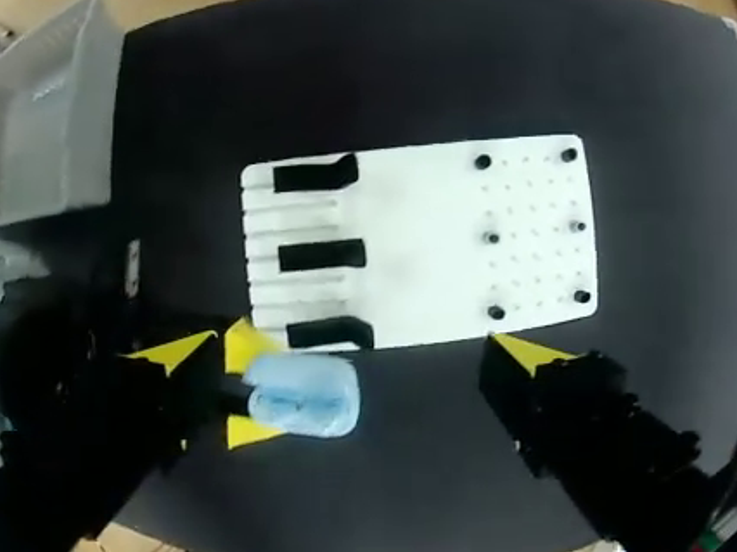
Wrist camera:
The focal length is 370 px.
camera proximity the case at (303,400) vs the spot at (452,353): The case at (303,400)
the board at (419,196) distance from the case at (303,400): 18.8 cm
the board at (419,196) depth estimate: 28.1 cm
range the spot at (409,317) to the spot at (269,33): 28.7 cm
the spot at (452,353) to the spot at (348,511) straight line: 20.1 cm
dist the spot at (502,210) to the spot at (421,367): 14.5 cm
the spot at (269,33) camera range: 27.9 cm
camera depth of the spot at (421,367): 29.9 cm
